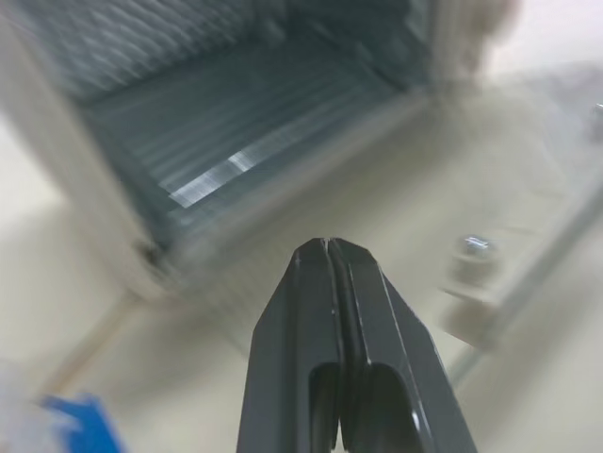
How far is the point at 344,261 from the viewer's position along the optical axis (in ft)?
0.251

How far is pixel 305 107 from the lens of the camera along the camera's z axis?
0.275 metres

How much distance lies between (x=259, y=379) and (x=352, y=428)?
19 mm

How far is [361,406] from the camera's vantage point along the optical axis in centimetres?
6.1

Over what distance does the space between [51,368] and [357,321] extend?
0.669 feet

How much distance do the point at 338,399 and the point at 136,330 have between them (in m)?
0.173

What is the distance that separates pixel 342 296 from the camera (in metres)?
0.069

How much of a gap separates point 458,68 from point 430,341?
0.268 meters

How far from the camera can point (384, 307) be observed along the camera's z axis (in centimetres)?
6.8

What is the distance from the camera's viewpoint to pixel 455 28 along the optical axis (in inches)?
9.92

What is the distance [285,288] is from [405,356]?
2.5 cm

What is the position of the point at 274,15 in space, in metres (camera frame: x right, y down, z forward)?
(-0.024, -0.190, 0.329)

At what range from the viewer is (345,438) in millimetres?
66

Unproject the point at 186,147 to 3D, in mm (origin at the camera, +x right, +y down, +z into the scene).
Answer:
(-78, -54, 251)

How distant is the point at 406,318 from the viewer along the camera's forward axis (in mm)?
67

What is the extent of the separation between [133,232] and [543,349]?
0.619 feet

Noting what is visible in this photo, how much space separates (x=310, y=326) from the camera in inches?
2.47

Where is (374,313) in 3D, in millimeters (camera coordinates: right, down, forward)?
(13, 15, 65)
